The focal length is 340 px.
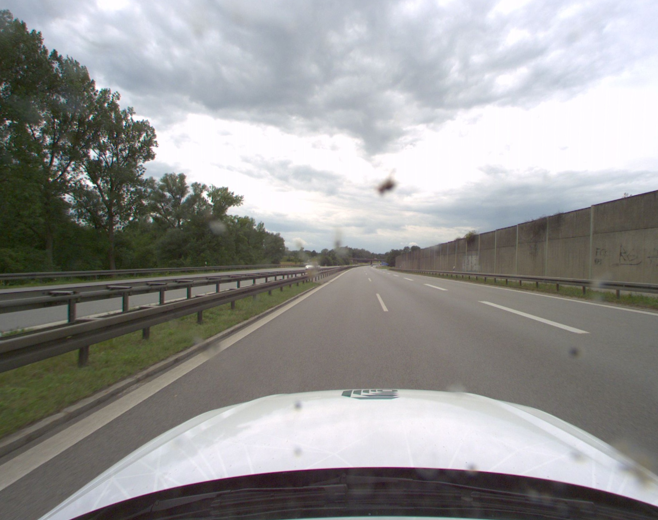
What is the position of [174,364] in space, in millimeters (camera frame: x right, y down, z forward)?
(-2332, 1577, 5552)

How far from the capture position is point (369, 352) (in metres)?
5.89

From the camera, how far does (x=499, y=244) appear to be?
26521mm

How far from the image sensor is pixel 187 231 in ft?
270

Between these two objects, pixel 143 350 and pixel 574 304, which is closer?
pixel 143 350

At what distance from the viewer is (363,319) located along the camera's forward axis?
9267mm

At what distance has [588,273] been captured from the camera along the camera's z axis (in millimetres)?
15616

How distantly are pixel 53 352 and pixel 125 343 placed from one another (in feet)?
6.88

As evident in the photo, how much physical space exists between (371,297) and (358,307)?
3496 mm

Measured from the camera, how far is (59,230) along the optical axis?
5296 cm

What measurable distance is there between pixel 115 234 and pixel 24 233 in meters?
15.2

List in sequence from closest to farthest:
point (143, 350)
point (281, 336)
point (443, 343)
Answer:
point (143, 350), point (443, 343), point (281, 336)

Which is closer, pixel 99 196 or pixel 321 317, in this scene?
pixel 321 317

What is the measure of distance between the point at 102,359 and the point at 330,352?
11.1 ft

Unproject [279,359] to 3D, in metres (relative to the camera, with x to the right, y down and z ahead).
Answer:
(-0.76, 1.59, 5.66)

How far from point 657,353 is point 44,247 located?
6667 cm

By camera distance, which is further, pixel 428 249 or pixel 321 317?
pixel 428 249

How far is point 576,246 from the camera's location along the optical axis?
1660cm

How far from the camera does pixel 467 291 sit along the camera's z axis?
17.7m

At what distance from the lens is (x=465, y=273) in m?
29.6

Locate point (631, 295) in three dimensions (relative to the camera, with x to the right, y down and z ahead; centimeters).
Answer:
(1249, 143, 1278)

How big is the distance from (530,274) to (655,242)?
972cm

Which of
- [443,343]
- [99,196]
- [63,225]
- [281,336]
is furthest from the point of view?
[99,196]
